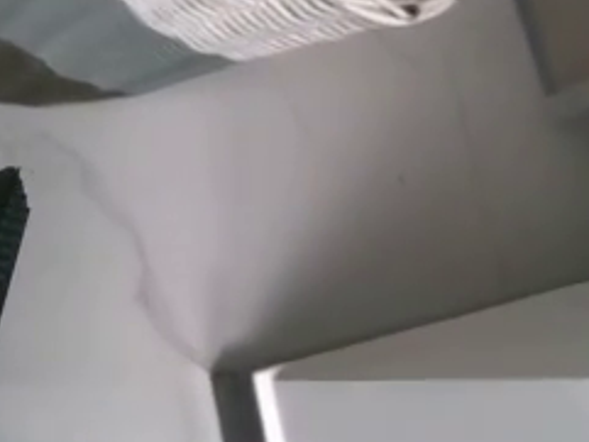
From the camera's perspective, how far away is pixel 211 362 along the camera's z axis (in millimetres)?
776

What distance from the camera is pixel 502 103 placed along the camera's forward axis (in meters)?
1.04

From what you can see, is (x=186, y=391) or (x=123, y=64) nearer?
(x=123, y=64)

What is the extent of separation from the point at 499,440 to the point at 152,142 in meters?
0.45

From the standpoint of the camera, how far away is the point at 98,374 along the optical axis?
71.5 centimetres

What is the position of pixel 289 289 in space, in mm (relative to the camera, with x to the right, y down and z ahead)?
(-7, 71, 835)

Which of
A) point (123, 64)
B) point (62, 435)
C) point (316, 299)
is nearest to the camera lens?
point (123, 64)

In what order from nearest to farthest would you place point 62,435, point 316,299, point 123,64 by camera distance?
point 123,64 → point 62,435 → point 316,299

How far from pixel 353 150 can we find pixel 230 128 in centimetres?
15.5

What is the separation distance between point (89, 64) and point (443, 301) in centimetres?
54.5

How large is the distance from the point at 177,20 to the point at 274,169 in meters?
0.41

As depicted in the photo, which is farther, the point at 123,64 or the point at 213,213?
the point at 213,213

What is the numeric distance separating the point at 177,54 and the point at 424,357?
0.30 m

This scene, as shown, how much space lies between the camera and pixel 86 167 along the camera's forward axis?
0.74 m

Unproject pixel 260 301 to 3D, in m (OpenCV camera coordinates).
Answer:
(-0.037, 0.082, 0.814)

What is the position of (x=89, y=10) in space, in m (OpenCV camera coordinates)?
(-0.125, -0.128, 0.475)

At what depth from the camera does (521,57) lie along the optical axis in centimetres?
108.1

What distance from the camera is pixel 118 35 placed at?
48.9cm

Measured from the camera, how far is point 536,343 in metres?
0.57

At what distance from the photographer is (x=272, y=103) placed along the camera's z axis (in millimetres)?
856

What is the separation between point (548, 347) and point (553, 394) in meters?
0.12

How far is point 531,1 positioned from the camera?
1.07m

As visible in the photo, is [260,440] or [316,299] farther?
[316,299]
